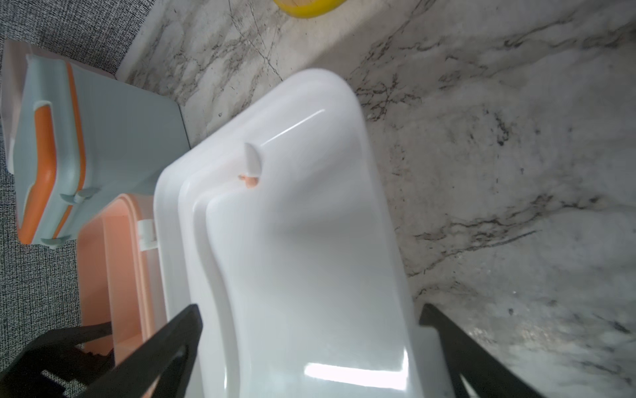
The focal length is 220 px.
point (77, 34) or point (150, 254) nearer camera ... point (150, 254)
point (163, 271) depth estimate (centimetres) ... 14.0
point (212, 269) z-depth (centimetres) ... 15.6
